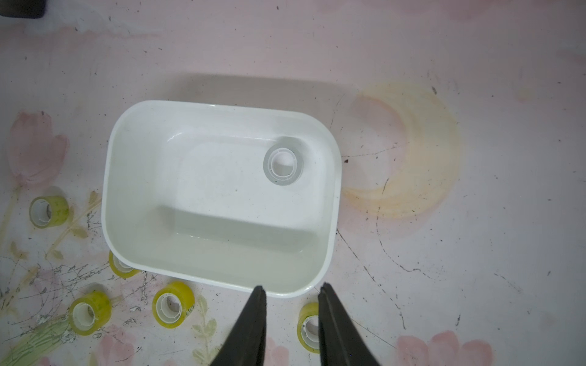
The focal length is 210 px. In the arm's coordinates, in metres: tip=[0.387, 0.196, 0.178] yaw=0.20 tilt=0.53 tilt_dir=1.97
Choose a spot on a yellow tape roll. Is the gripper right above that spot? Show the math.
Yellow tape roll: pixel (174, 301)
Spot straight below the gripper: (305, 231)
Error right in the image ≈ -0.179 m
Error up in the image ≈ -0.095 m
Image right, in the arm's axes = (cos(yaw), sin(yaw)) = (cos(0.20), sin(0.20)) = (0.980, 0.199)
Image up, in the arm's axes = (-sin(yaw), cos(yaw)) = (-0.199, 0.980)
Move = error right × image right + error up × image up = -0.179 × (0.980, 0.199) + (-0.095) × (-0.199, 0.980) = (-0.157, -0.129) m
Goal = tip + move = (0.387, 0.196) + (-0.157, -0.129) = (0.230, 0.067) m
Length of the move = √((-0.157)² + (-0.129)²) = 0.203 m
Lined up (within 0.02 m)? 0.203 ≥ 0.02, so no
